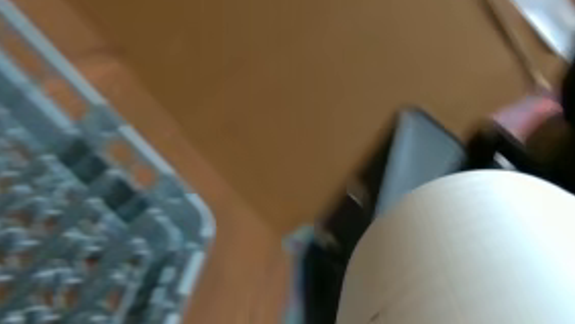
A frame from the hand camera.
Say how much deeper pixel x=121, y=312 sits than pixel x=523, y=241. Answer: 52.5 centimeters.
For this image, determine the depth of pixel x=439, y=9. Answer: 85.5 centimeters.
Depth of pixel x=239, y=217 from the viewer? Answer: 96.7 centimeters.
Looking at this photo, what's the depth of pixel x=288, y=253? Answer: 102.6 centimeters.
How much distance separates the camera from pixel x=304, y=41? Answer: 89.8 centimeters.
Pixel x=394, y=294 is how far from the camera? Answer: 9.9 centimeters.
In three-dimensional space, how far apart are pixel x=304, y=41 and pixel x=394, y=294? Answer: 81.8 centimeters.
